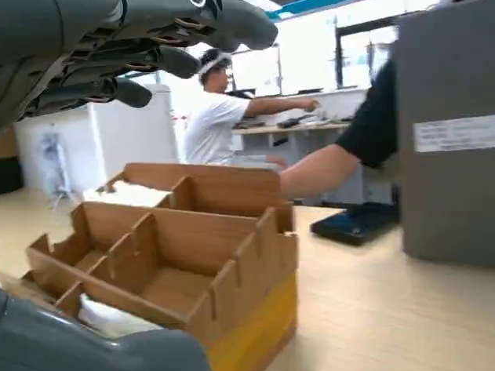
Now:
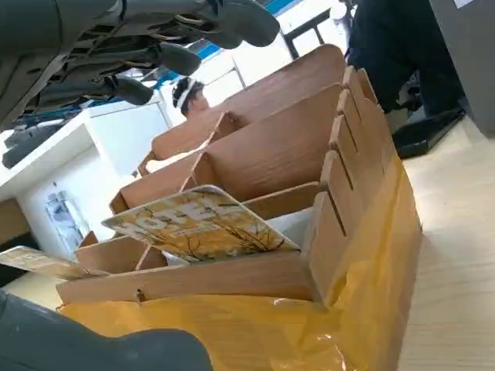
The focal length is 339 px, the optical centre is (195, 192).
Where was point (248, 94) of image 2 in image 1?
[207, 172]
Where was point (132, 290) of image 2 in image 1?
hidden
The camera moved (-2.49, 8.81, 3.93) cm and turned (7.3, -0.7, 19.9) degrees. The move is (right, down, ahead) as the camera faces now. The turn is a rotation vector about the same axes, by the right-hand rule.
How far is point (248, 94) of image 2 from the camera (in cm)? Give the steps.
Same point in image 1: (207, 172)
Lens distortion: small
With the camera's turn undone = (207, 172) rotated by (-7.3, 0.7, -19.9) degrees = (211, 211)
Shift in y = 211 − 94 = 117 px
Pixels from centre = 211 − 192 = 19 px
Depth = (focal length × move down − pixels from centre × move ahead) ÷ shift = (339 × 8.81 − 19 × 3.93) ÷ 117 = (2986.59 − 74.67) ÷ 117 = 2911.92 ÷ 117 = 24.9 cm
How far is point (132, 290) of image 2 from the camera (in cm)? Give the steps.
Same point in image 1: hidden, so can't triangulate
Depth by eye ≈ 17.3 cm
